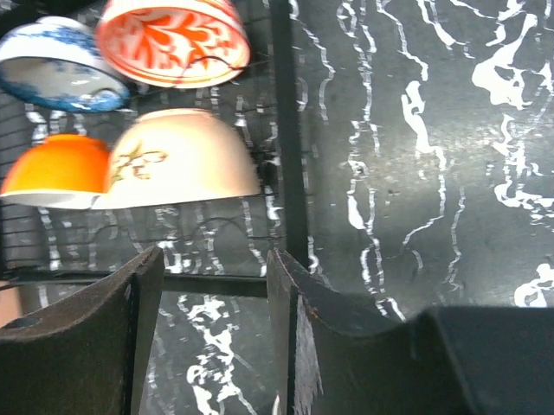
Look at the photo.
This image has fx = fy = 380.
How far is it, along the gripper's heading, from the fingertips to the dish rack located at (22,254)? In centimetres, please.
19.8 cm.
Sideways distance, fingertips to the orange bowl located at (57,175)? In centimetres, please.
Left 12.8 cm.
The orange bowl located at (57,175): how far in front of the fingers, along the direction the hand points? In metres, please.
0.130 m.
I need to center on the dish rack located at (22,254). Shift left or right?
Left.
